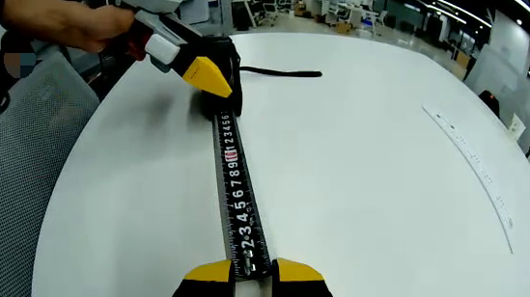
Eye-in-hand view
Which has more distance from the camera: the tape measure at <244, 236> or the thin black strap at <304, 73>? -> the thin black strap
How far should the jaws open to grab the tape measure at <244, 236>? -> 2.4 cm
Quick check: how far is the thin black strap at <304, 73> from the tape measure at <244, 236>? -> 27.9 cm
